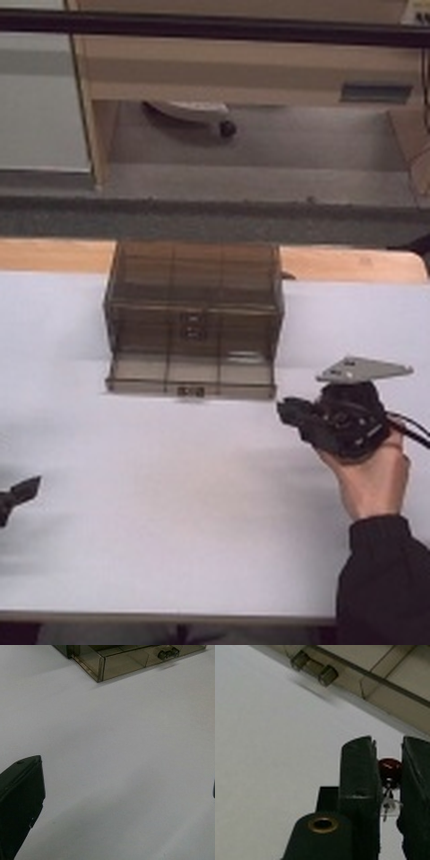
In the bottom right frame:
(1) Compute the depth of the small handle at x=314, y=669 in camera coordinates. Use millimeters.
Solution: ~234 mm.
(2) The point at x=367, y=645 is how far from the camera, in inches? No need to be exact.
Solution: ~10 in.
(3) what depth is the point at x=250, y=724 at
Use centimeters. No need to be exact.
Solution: ~24 cm.
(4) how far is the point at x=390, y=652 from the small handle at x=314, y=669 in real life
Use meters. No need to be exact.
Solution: ~0.05 m.
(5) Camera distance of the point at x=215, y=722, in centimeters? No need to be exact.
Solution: ~25 cm.
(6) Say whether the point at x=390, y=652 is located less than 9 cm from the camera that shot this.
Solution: Nope.
